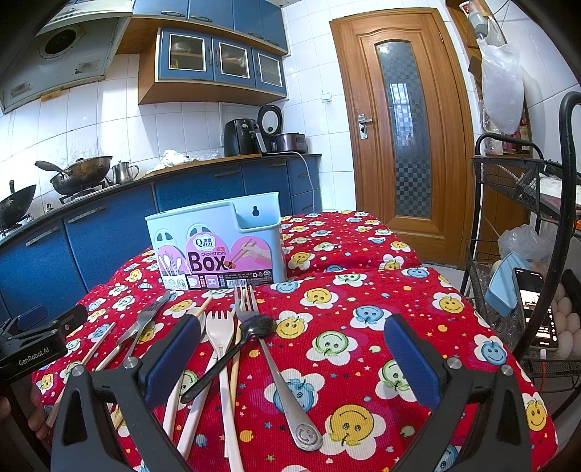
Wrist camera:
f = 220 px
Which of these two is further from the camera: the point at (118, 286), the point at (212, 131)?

point at (212, 131)

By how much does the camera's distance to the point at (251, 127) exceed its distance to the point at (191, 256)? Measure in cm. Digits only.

97.8

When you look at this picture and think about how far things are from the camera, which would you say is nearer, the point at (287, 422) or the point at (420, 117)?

point at (287, 422)

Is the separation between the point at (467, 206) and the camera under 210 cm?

yes

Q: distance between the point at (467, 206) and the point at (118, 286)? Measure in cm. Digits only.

167.3

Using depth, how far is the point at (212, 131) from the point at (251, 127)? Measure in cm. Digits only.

33.7

